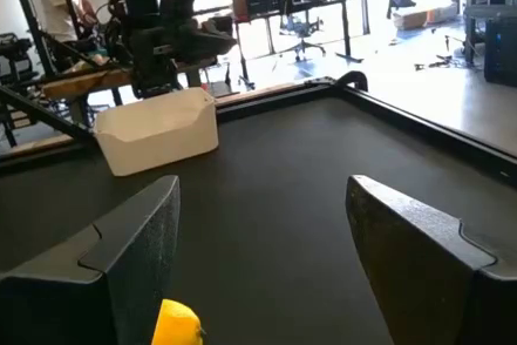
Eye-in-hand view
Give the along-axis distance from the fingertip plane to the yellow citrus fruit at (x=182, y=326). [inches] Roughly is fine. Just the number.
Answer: 4
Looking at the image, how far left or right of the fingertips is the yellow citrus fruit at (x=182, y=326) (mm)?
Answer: 48 to the left
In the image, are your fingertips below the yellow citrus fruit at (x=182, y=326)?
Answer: no
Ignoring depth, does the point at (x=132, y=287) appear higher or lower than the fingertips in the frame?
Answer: lower
